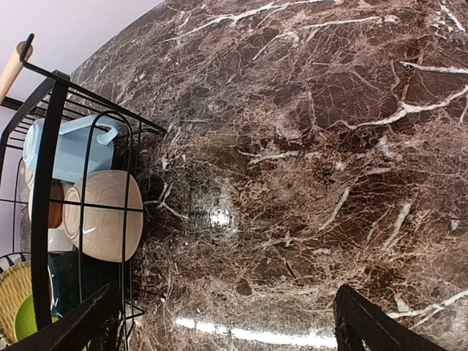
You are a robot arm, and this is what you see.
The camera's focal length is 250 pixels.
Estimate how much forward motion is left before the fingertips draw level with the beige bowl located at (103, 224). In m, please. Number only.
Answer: 0.124
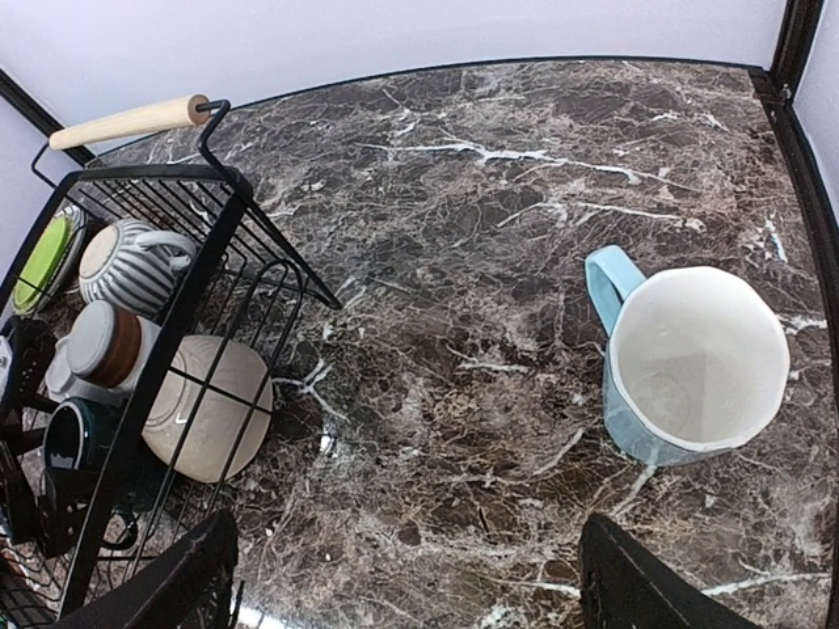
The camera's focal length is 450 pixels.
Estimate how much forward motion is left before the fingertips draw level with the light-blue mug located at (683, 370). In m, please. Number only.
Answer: 0.141
